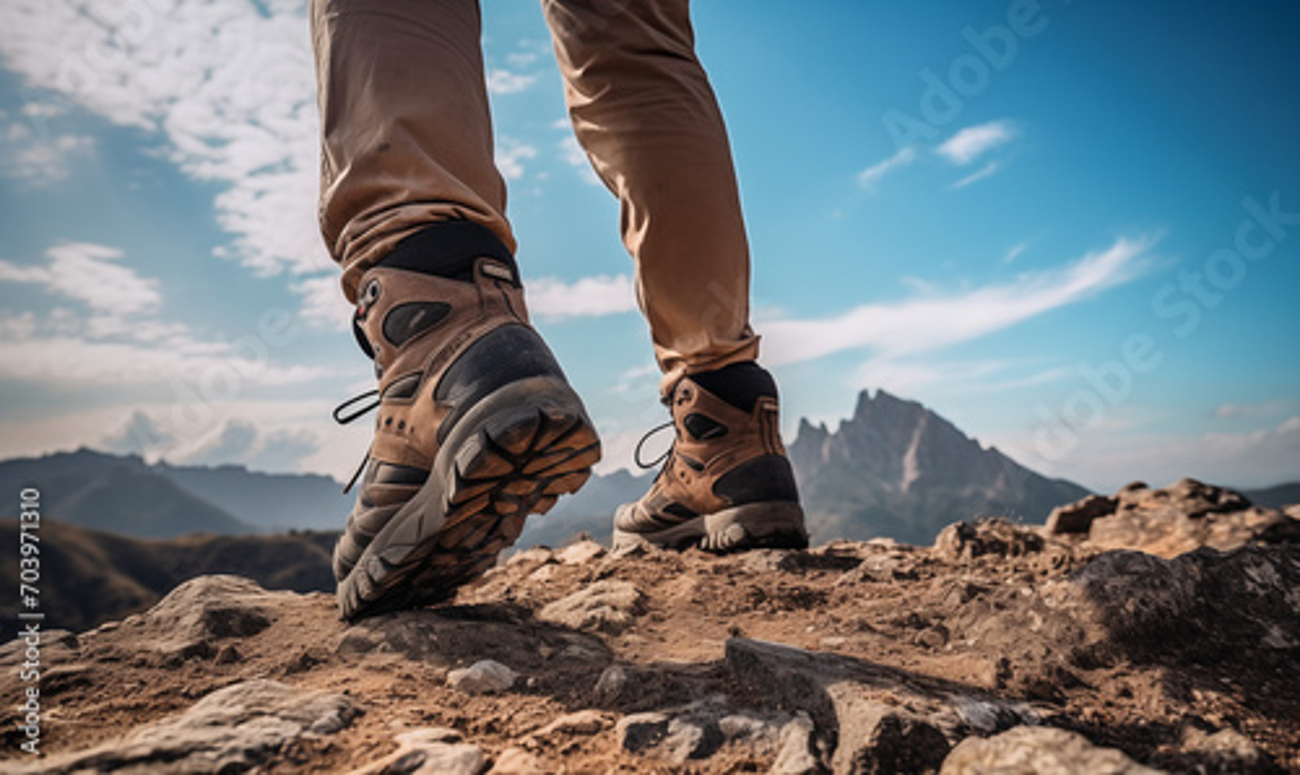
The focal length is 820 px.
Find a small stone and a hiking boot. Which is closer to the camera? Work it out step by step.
Small stone: at (599, 607), depth ~ 63.6 cm
Hiking boot: at (453, 433), depth ~ 55.0 cm
Compare the depths: 55.0 < 63.6
Answer: hiking boot
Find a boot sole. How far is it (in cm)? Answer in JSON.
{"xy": [477, 498], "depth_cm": 54.6}
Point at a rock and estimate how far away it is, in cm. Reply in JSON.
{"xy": [700, 732], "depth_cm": 39.6}
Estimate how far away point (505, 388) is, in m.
0.54
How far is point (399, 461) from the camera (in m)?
0.61
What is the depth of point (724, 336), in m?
0.84
